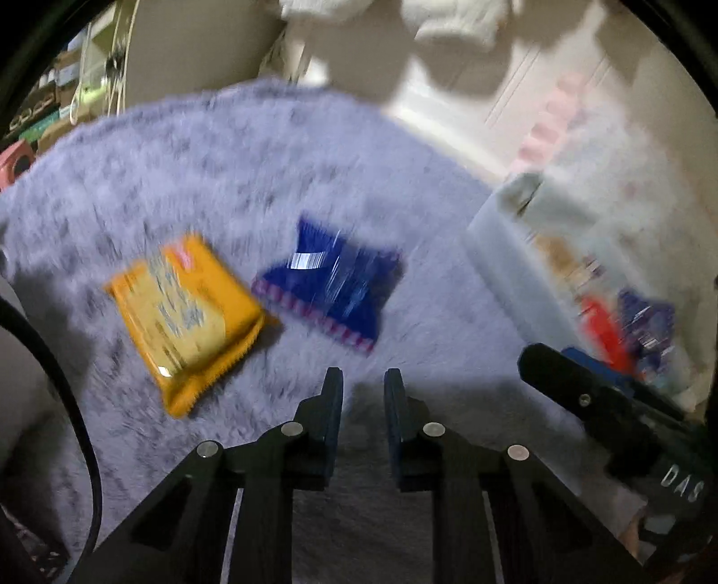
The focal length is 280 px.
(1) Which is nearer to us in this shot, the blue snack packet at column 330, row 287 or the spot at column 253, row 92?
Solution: The blue snack packet at column 330, row 287
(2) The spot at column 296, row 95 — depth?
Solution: 0.349 m
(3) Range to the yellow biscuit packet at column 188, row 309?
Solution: 0.120 m
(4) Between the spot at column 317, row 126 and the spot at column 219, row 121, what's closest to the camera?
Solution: The spot at column 219, row 121
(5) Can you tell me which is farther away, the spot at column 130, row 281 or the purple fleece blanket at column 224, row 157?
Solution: The purple fleece blanket at column 224, row 157
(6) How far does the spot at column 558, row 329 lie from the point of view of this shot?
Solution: 0.175 m
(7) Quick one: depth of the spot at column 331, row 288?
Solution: 0.159 m
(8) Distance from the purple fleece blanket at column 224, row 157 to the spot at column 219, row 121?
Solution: 0.091 m
